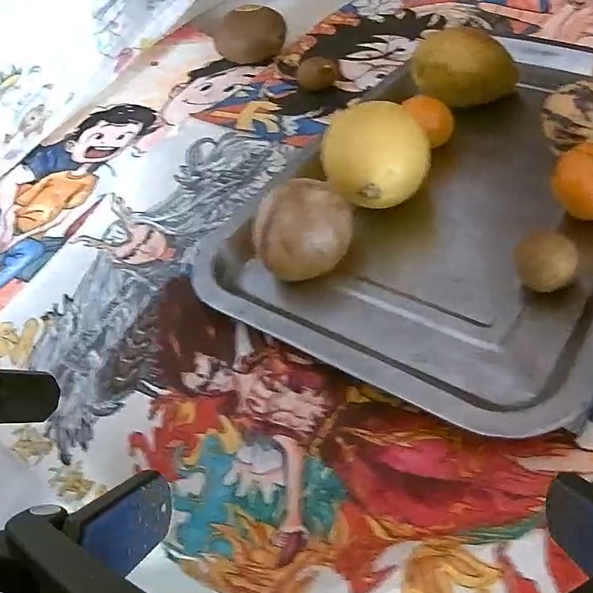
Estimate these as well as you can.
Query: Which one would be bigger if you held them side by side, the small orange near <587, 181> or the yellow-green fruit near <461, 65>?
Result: yellow-green fruit
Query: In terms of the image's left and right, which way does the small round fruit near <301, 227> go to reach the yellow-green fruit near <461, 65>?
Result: right
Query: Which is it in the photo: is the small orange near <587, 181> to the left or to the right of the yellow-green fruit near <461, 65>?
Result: right
